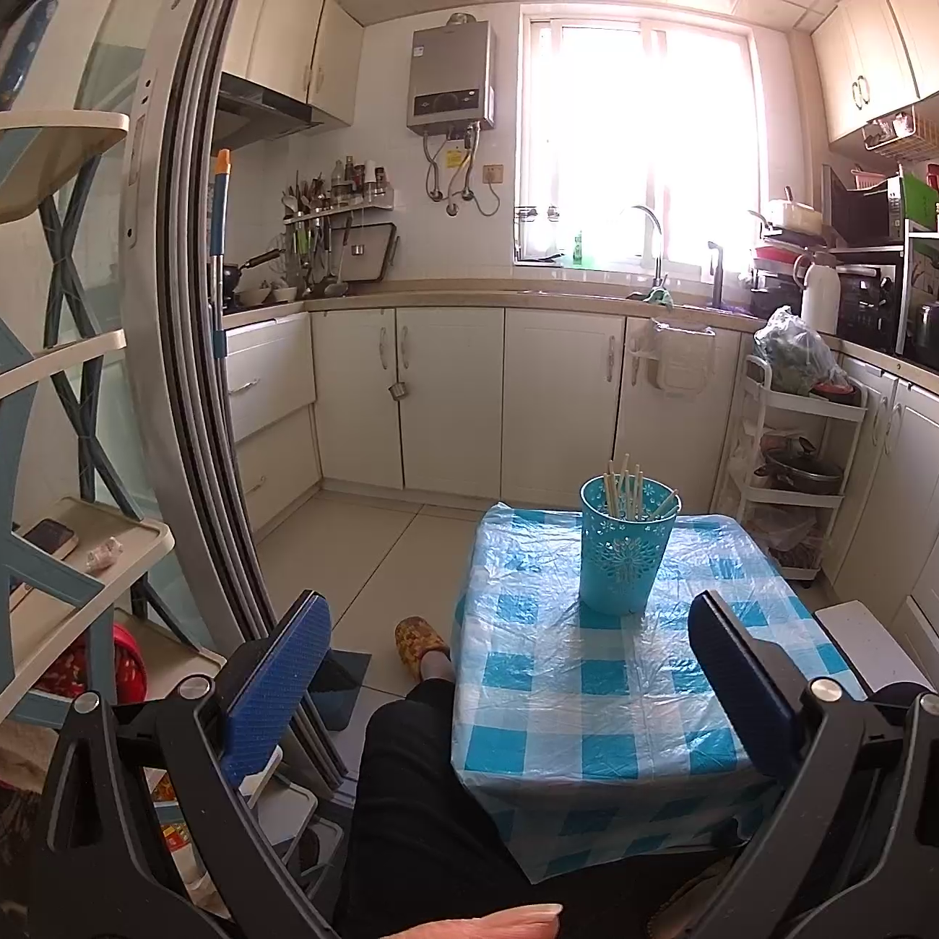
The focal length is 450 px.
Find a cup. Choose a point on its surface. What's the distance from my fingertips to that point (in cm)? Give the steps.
Where the fingertips would meet: at (505, 584), depth: about 13.1 cm
Cup: at (625, 553), depth: about 50.9 cm
Ahead = object depth - fingertip depth = 50.9 - 13.1 = 37.8 cm
Right of the fingertips: about 14.1 cm
Down from the fingertips: about 6.6 cm
Straight-line distance = sqrt(ahead^2 + right^2 + down^2) = sqrt(37.8^2 + 14.1^2 + 6.6^2) = 40.9 cm
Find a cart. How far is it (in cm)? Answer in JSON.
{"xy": [792, 496], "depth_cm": 107.1}
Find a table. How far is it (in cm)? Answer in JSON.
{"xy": [604, 694], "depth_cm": 43.6}
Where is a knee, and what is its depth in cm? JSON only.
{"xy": [401, 781], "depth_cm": 33.1}
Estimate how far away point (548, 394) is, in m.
1.372
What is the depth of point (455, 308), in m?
1.320
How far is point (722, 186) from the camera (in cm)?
146.1
